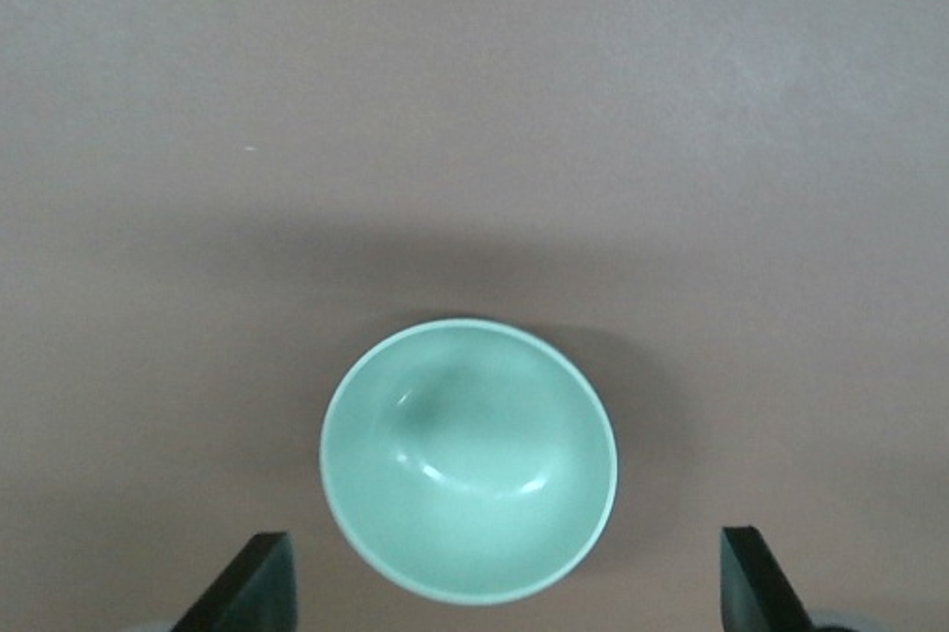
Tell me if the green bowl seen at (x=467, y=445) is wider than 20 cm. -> Nope.
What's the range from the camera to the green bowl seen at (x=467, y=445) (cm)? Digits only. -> 37.6
